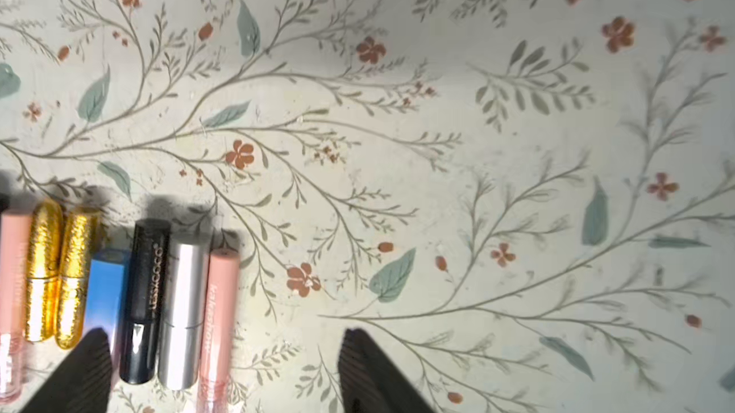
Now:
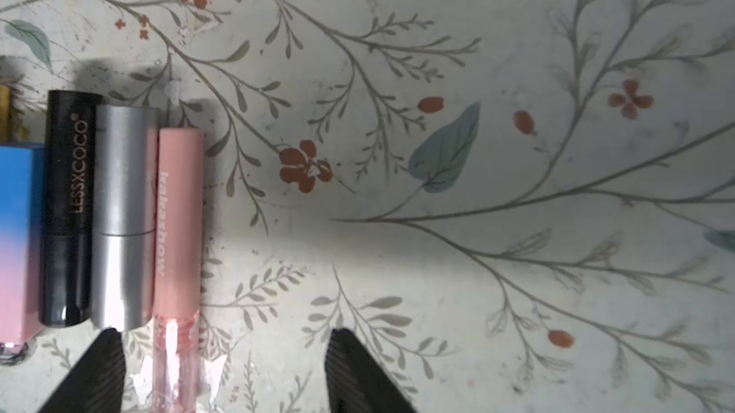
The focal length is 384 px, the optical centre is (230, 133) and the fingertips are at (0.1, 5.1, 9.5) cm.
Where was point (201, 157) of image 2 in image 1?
[236, 271]
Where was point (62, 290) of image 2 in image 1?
[137, 358]
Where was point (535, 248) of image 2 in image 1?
[443, 341]
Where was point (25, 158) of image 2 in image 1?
[119, 271]
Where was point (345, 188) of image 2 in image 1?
[328, 296]
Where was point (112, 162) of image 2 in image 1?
[179, 278]
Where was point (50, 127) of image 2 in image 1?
[136, 250]
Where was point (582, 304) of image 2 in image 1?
[468, 377]
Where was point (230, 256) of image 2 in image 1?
[250, 335]
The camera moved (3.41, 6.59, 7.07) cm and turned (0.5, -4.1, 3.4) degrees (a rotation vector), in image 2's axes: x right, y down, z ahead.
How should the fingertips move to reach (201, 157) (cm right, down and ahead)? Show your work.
In image 1: (236, 271)
Lens distortion: small, but non-square pixels can throw off triangulation
Estimated depth: about 14.0 cm
Right of the camera = (x - centre x) * depth / focal length = (201 - 230) * 14.0 / 384 = -1.1 cm
Down from the camera = (y - centre y) * depth / focal length = (157 - 133) * 14.0 / 384 = 0.9 cm
From the fingertips = (right, down, depth) - fingertips = (-1.1, 0.9, 14.0) - (0.1, 5.1, 9.5) = (-1.2, -4.2, 4.5) cm
Between the fingers? no
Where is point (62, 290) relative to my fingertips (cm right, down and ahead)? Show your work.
In image 1: (137, 358)
Lens distortion: small
Without the rotation = (137, 358) rotated by (-0.5, 4.1, -3.4) degrees = (179, 364)
Shift in x = 179 - 62 = 117 px
Pixels from centre = 179 - 230 = -51 px
Depth = (focal length * move right - pixels from centre * move ahead) / shift = (384 * 3.41 - (-51) * 7.07) / 117 = (1309.44 - (-360.57)) / 117 = 1670.01 / 117 = 14.3 cm
Right of the camera: about -6.2 cm
Down from the camera: about 5.5 cm
From the fingertips = (right, down, depth) - fingertips = (-6.2, 5.5, 14.3) - (0.1, 5.1, 9.5) = (-6.3, 0.4, 4.8) cm
Between the fingers? no
